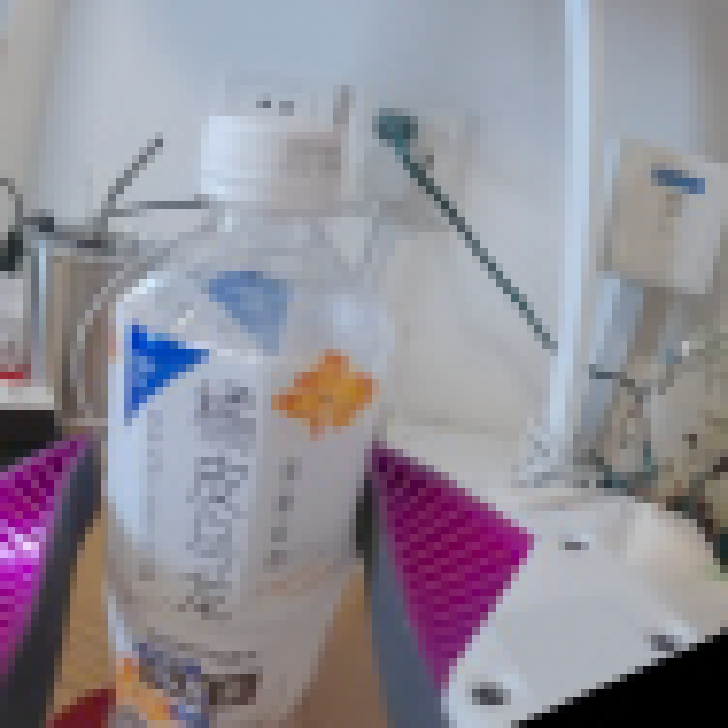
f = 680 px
| depth at the spot at pixel [151, 197] (cm) | 47 |
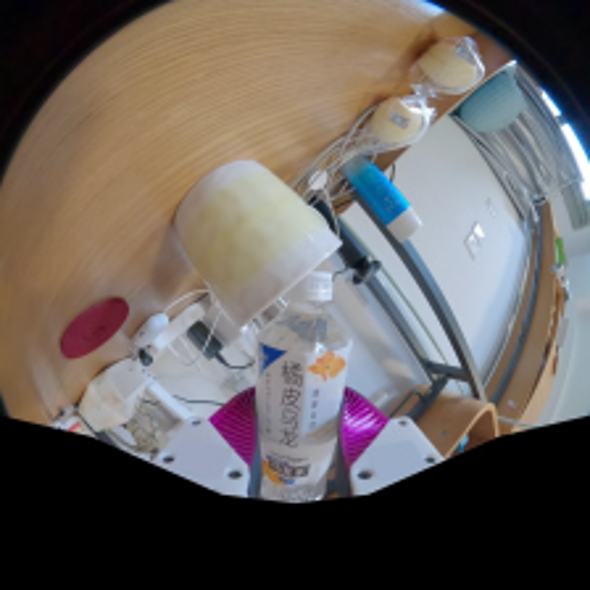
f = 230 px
| depth at the spot at pixel [104, 277] (cm) | 11 |
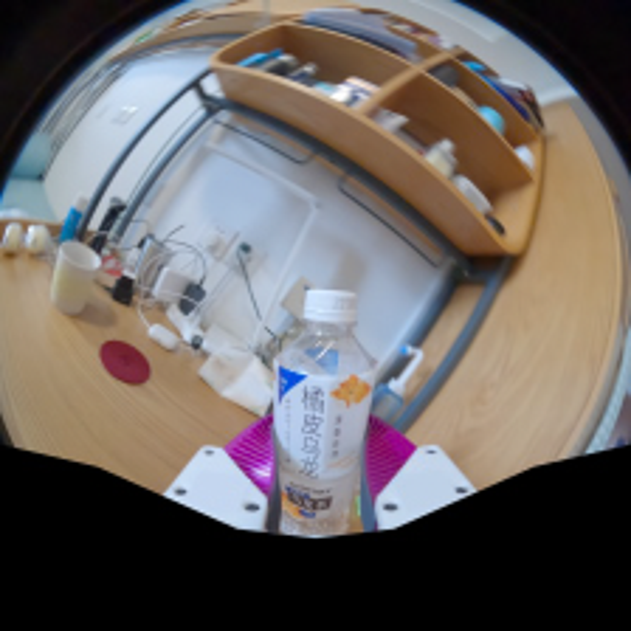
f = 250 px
| depth at the bottle near [322, 409] (cm) | 10 |
